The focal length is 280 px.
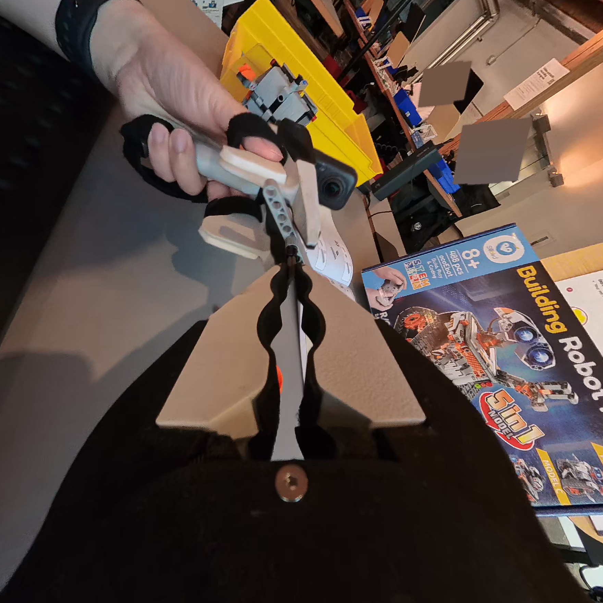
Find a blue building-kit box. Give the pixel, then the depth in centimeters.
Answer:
(484, 353), 34.7 centimeters

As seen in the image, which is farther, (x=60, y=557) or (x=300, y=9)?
(x=300, y=9)

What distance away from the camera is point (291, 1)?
3537 millimetres

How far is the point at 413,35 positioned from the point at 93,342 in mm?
3795

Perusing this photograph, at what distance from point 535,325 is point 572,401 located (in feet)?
0.281

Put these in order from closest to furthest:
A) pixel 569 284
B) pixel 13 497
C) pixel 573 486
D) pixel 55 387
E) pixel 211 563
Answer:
pixel 211 563, pixel 13 497, pixel 55 387, pixel 573 486, pixel 569 284

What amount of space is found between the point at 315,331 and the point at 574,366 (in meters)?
0.366

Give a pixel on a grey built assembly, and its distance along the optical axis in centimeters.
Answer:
(280,94), 30.8 centimeters

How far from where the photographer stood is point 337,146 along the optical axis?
0.450 m

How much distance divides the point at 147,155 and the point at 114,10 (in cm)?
9.9

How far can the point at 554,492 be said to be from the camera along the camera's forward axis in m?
0.286

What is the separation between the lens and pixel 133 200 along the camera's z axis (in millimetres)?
235

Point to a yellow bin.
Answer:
[323,103]

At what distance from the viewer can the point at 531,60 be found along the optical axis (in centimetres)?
476.4

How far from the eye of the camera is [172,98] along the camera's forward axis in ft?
0.597

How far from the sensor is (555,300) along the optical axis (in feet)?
1.117

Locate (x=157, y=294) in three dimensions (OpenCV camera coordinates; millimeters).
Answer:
(-116, -6, 218)

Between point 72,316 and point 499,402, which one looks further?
point 499,402

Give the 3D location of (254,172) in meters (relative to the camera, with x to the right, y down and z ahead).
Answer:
(-0.028, -0.075, 0.157)

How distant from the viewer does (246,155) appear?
6.14 inches

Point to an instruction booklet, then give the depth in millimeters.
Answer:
(332, 259), 409 millimeters
